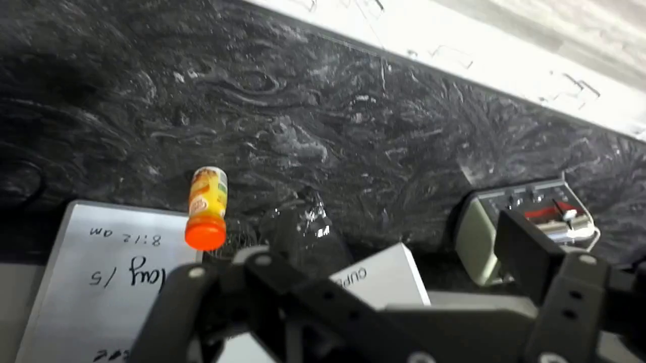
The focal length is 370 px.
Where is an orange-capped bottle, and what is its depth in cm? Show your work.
Pixel: (208, 206)
Edges: (205, 250), (207, 166)
Apparent size = sqrt((207 - 205)^2 + (250 - 166)^2) = 84 px
True size ≈ 17.6 cm
Depth = focal length * true size / apparent size = 370 * 17.6 / 84 = 77.5 cm
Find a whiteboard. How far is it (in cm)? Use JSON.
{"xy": [116, 277], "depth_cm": 74.6}
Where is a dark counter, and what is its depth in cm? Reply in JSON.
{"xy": [283, 136], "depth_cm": 75.0}
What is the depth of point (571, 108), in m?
0.868
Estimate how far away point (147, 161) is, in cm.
72.8
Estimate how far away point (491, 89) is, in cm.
76.8
